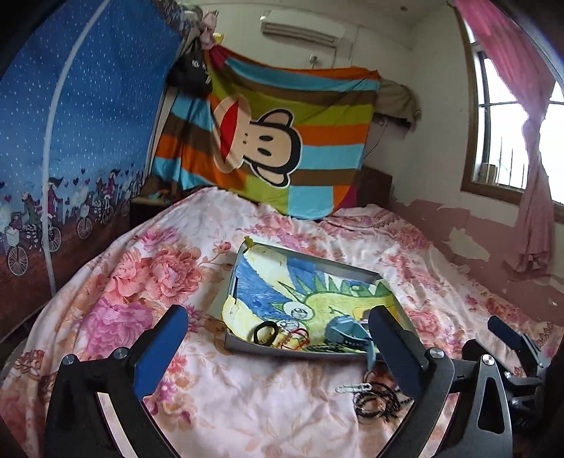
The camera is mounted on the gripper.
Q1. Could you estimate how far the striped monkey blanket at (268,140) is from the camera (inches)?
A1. In this image, the depth of the striped monkey blanket at (268,140) is roughly 57.0 inches.

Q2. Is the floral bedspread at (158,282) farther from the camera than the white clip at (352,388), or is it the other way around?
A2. Between the floral bedspread at (158,282) and the white clip at (352,388), the more distant from the lens is the floral bedspread.

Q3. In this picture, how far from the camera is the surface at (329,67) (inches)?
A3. The surface at (329,67) lies at roughly 59.3 inches from the camera.

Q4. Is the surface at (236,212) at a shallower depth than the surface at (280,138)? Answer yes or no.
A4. yes

